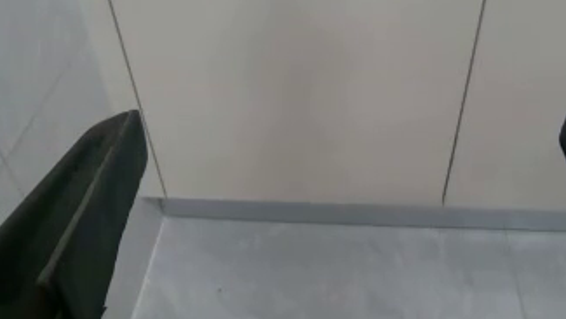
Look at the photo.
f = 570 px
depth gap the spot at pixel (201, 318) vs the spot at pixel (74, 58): 19.2cm
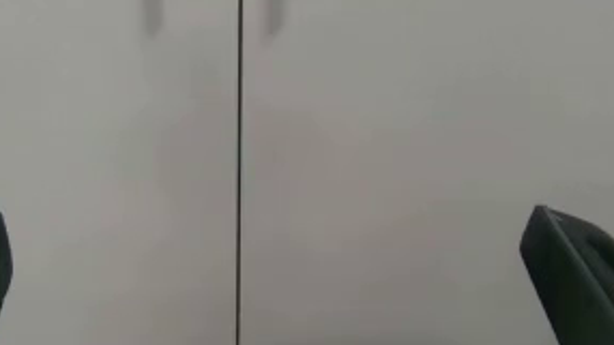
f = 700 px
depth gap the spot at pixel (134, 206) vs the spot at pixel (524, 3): 7.9cm
